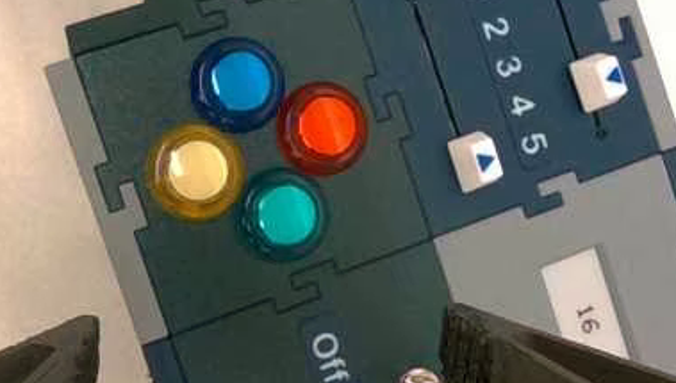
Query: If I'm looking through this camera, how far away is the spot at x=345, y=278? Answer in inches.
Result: The spot at x=345, y=278 appears at a camera distance of 10.9 inches.
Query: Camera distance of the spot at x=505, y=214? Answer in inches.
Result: The spot at x=505, y=214 sits 11.7 inches from the camera.
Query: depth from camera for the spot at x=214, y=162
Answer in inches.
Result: Along the camera's viewing axis, the spot at x=214, y=162 is 10.1 inches out.
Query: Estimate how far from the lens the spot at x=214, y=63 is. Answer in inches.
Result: The distance between the camera and the spot at x=214, y=63 comes out to 10.2 inches.
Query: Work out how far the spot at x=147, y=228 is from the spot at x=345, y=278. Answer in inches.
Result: The spot at x=147, y=228 and the spot at x=345, y=278 are 2.9 inches apart.
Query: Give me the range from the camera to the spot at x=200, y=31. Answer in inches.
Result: Looking through the camera, the spot at x=200, y=31 is about 10.4 inches away.
